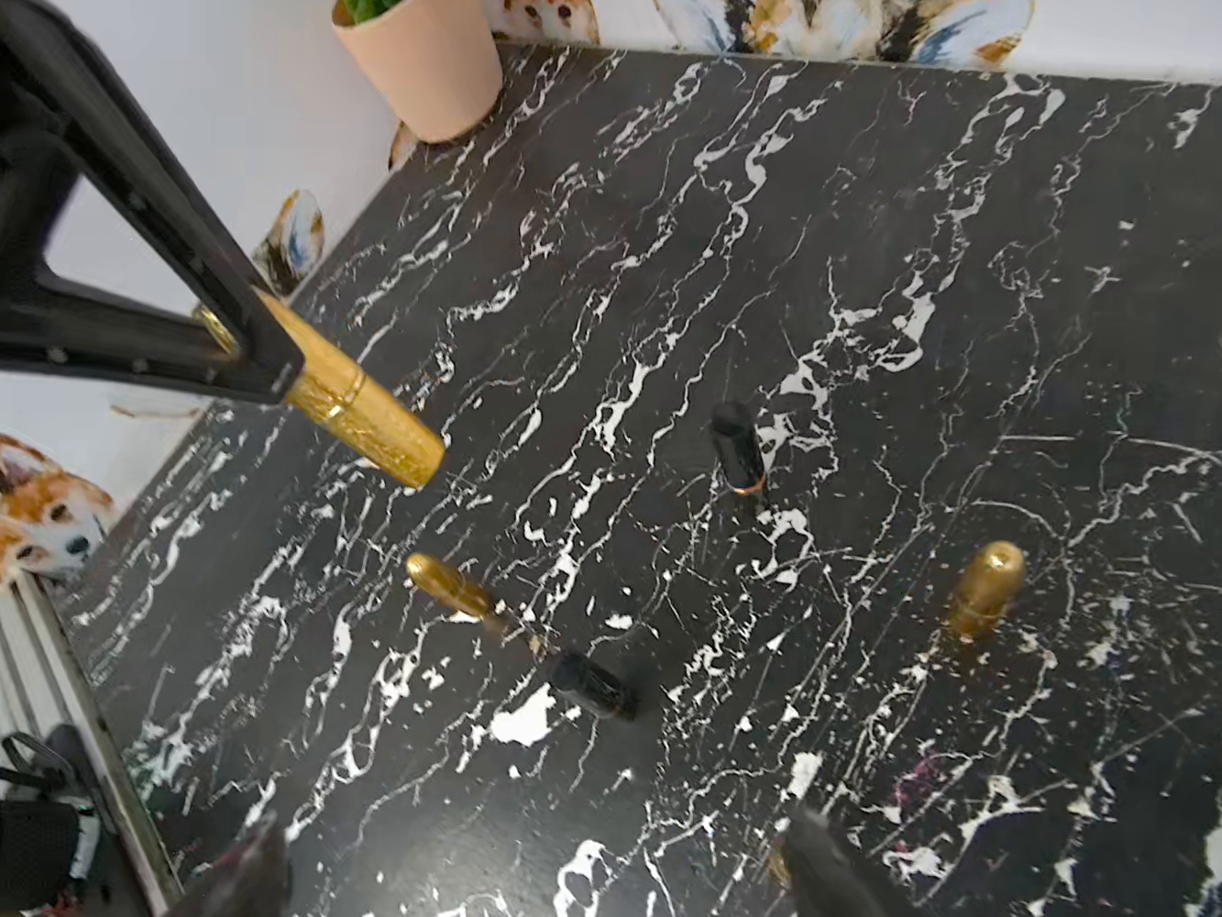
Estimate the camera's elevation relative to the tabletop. It's 0.328 metres up.
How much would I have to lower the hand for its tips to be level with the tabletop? The tips are 0.229 metres up.
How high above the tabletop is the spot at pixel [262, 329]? It's 0.255 metres up.
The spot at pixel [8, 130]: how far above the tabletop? Its height is 0.306 metres.
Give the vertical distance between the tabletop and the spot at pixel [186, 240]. Its height is 0.277 metres.
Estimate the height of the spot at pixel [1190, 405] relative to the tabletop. Its height is 0.000 metres.
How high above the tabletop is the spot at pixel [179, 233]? Its height is 0.279 metres.
